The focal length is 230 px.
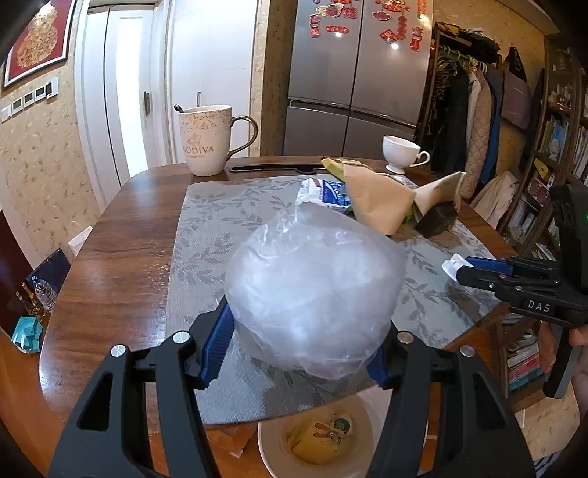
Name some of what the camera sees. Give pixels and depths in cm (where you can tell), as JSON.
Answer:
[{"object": "crumpled plastic bag", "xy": [312, 287], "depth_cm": 7.6}, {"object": "bin", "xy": [272, 452]}]

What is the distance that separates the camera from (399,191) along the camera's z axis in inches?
9.51

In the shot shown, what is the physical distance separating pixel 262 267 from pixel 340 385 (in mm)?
104

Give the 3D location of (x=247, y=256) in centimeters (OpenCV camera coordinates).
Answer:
(-1.9, 0.7, 9.5)

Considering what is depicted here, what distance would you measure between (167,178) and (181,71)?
1483 mm

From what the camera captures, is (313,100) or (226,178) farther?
(313,100)

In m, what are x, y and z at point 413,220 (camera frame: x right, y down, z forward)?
(0.177, -0.027, 0.292)

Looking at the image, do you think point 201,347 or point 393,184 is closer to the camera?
point 201,347

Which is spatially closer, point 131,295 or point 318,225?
point 318,225

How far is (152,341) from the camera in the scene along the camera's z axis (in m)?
0.136

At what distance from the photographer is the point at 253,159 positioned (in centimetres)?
42.0

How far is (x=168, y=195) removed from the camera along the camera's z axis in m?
0.299

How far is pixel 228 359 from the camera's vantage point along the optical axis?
13.6 cm

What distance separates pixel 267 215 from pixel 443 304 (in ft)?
0.727

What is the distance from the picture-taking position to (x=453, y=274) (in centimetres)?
18.9

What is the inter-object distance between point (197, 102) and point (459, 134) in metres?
1.669

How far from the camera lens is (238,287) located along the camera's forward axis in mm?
90

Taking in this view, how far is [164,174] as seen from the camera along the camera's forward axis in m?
0.357
